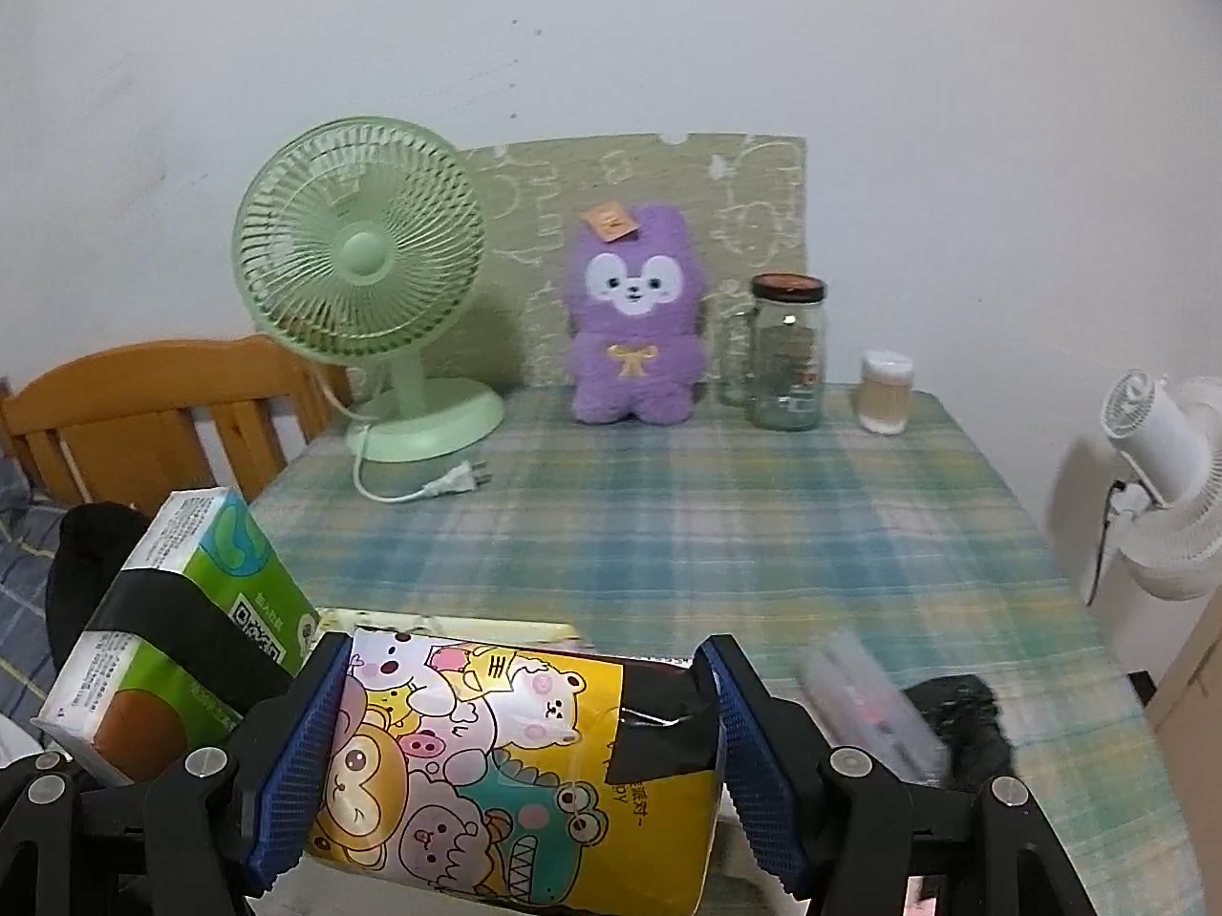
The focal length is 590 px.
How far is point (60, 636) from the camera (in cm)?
63.9
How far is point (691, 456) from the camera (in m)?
0.51
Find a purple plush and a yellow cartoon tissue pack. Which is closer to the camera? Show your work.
Purple plush: at (636, 290), depth ≈ 52.6 cm
Yellow cartoon tissue pack: at (541, 781), depth ≈ 8.4 cm
Depths: 8.4 < 52.6
Closer: yellow cartoon tissue pack
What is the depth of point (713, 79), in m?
0.47
